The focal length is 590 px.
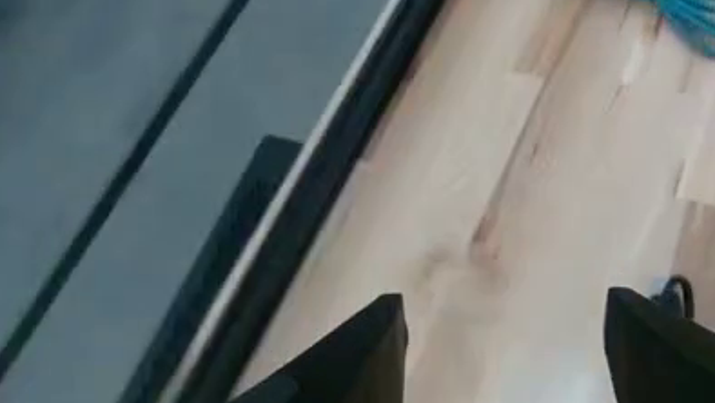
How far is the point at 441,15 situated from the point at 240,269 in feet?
0.695

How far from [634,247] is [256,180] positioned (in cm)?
56.0

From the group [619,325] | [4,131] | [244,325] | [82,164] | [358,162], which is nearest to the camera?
[619,325]

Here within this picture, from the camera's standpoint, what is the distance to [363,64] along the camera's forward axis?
0.386m

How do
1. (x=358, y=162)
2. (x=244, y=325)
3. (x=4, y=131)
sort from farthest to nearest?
1. (x=4, y=131)
2. (x=358, y=162)
3. (x=244, y=325)

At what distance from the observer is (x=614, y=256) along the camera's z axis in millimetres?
275

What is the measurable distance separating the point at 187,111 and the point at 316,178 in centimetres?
153.2

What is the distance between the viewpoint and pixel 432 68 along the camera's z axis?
0.380m

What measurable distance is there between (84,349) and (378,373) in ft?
5.488

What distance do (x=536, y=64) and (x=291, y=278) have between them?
0.195 metres

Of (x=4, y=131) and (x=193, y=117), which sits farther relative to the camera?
(x=4, y=131)

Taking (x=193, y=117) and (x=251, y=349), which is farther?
(x=193, y=117)

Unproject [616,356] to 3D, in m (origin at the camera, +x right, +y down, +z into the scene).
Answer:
(0.043, 0.026, 0.093)

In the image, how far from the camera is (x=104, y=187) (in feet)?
5.961

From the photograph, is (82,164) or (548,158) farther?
(82,164)

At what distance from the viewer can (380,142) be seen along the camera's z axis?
371 millimetres

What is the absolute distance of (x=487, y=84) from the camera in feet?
1.166

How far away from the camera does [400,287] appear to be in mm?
320

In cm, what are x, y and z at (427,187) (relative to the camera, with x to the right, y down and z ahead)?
(4.1, -0.8, 34.1)

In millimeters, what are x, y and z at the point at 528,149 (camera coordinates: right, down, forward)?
(97, -29, 323)

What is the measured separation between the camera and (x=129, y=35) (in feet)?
6.945

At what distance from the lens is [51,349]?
1621 millimetres

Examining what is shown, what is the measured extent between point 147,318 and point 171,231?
23.0 cm
